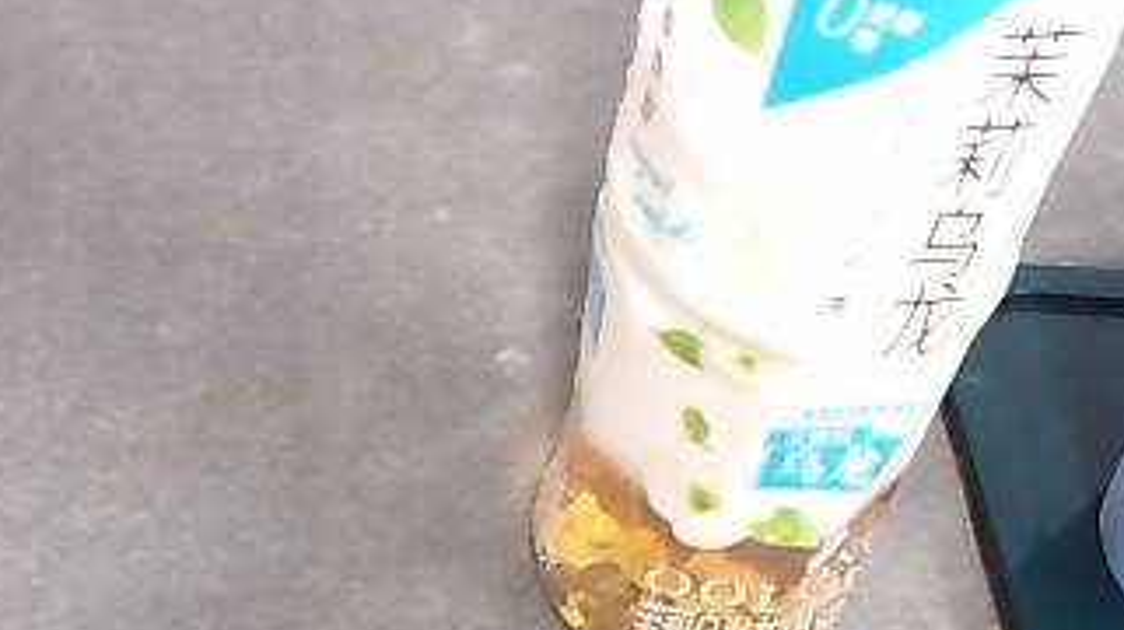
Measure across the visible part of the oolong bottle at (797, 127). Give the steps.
Physical span ≈ 5.9 cm
Edges: (625, 92), (1047, 179)
Span in the image = √((1047 - 625)² + (179 - 92)²) = 431 px
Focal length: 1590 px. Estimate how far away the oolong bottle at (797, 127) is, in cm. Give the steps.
Depth = focal length × physical span / span in the image = 1590 × 5.9 / 431 = 21.8 cm
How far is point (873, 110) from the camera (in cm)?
19.3
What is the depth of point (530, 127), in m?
0.384
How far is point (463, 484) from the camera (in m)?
0.319
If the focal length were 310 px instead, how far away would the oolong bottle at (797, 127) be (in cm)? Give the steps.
Depth = focal length × physical span / span in the image = 310 × 5.9 / 431 = 4.2 cm
